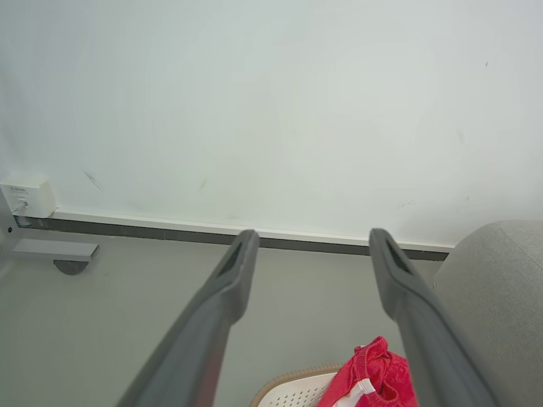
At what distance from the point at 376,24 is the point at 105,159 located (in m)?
0.674

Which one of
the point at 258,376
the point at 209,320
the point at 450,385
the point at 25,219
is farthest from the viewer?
the point at 25,219

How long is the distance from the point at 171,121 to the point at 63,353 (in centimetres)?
50.8

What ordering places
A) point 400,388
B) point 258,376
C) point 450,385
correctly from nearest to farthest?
point 450,385 → point 400,388 → point 258,376

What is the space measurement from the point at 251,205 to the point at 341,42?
1.456 ft

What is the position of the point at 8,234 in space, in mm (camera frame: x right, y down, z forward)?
(-556, 66, 629)

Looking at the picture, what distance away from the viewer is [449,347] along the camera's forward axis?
5.4 cm

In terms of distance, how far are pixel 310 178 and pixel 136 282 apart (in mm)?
500

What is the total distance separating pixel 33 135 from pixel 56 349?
0.464 meters

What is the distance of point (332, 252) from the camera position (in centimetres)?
86.4

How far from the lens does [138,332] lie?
59.1 cm

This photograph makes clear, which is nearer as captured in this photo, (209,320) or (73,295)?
(209,320)

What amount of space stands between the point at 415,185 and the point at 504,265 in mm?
325

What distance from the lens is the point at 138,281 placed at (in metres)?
0.697

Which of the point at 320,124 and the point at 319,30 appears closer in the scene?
the point at 319,30

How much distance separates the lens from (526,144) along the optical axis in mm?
665

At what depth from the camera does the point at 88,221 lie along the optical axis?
77.5 centimetres

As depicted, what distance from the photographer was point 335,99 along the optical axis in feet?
2.038

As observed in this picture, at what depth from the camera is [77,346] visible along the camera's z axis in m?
0.553

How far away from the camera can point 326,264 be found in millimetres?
826

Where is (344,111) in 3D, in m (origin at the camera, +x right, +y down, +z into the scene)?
(0.171, -0.216, 0.633)

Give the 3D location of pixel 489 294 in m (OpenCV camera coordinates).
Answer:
(0.423, 0.177, 0.474)

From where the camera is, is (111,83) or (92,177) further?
(92,177)
